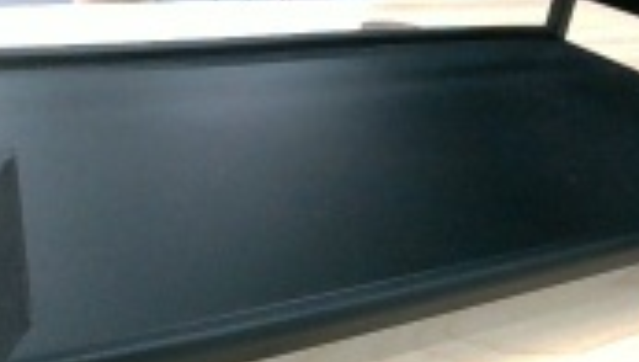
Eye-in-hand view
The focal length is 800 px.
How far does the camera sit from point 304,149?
It's 29.0cm away.
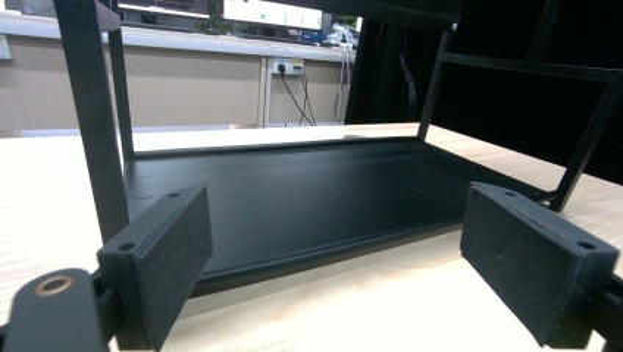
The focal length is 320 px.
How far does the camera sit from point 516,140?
It's 101.2cm away.
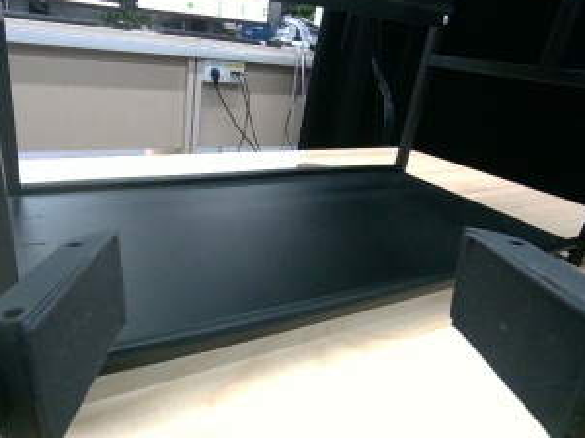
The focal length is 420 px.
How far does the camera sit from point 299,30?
It's 181.8cm away.
